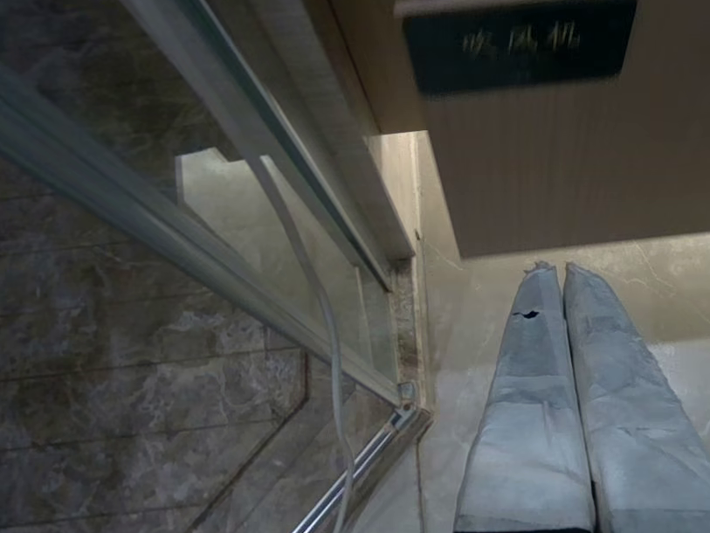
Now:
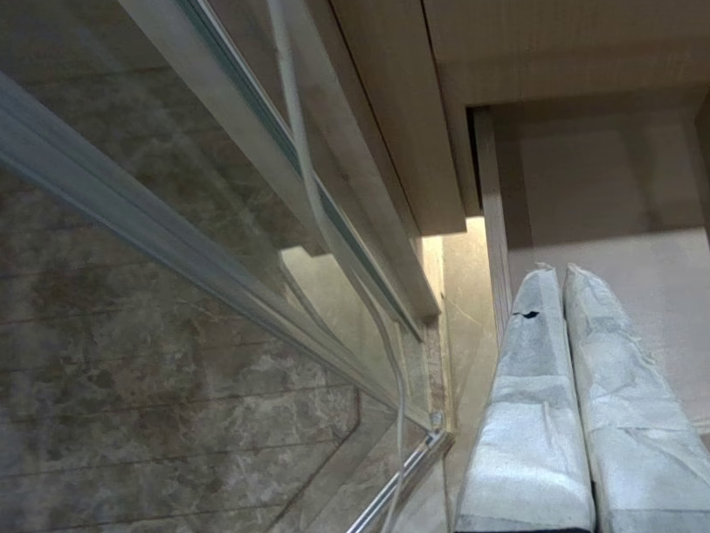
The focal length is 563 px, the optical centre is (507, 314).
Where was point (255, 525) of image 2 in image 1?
[164, 532]
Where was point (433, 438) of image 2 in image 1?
[402, 416]
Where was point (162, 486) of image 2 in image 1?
[44, 481]
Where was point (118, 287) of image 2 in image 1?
[2, 228]
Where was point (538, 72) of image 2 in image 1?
out of view
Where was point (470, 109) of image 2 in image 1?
out of view
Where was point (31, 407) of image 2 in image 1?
out of view
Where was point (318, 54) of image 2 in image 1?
out of view
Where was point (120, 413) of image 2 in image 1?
out of view
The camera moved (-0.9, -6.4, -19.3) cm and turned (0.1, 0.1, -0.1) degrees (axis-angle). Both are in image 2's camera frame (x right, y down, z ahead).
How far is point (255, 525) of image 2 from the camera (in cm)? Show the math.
Same point in image 1: (164, 532)
Lens distortion: small
Corrected for the turn = (164, 532) rotated by (-0.1, -0.1, 0.1) degrees = (162, 533)
Shift in x = 162 - 255 = -93 px
Pixels from centre = 162 - 507 = -345 px
Depth = (focal length * move right - pixels from centre * move ahead) / shift = (563 * (-0.9) - (-345) * (-19.3)) / (-93) = (-506.7 - 6658.5) / (-93) = -7165.2 / (-93) = 77.0 cm
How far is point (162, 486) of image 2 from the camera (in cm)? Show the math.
Same point in image 1: (44, 481)
Lens distortion: small
Corrected for the turn = (44, 481) rotated by (-0.1, -0.1, 0.1) degrees = (42, 481)
Shift in x = 42 - 162 = -120 px
Pixels from centre = 42 - 507 = -465 px
Depth = (focal length * move right - pixels from centre * move ahead) / shift = (563 * (-0.9) - (-465) * (-19.3)) / (-120) = (-506.7 - 8974.5) / (-120) = -9481.2 / (-120) = 79.0 cm
